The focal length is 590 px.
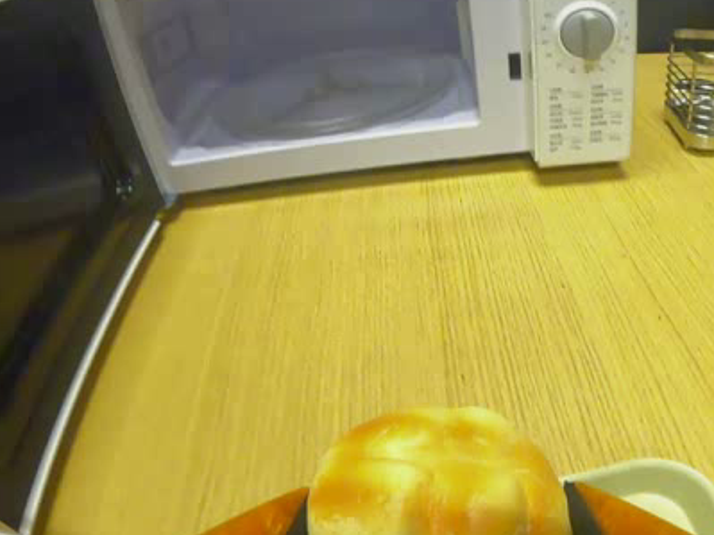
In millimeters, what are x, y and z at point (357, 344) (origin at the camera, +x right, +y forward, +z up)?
(-1, 318, -48)

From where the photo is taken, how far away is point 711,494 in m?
0.18

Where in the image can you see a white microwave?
(376,40)

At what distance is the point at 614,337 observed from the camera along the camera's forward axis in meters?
0.28

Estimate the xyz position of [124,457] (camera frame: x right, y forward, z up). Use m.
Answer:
(-0.131, 0.289, -0.117)

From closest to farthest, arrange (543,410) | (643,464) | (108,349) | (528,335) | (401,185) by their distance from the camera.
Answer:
1. (643,464)
2. (543,410)
3. (528,335)
4. (108,349)
5. (401,185)

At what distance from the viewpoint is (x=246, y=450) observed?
0.27m

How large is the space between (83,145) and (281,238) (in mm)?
163

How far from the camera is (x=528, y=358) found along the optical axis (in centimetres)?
28.4

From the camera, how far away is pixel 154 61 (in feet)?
1.34

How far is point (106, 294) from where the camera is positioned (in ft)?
1.24

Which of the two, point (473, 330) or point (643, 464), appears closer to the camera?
point (643, 464)

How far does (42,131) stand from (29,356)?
15.5 cm

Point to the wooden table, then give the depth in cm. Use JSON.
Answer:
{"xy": [645, 319], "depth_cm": 28.8}

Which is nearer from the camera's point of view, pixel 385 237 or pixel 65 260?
pixel 65 260

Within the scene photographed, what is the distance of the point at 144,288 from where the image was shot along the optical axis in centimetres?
41.8

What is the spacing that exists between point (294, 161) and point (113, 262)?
162 millimetres

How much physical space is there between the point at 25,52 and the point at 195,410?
264 mm

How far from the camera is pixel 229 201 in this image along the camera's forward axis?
49.5 cm

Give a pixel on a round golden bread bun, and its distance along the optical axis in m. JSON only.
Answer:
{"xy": [439, 534], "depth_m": 0.105}
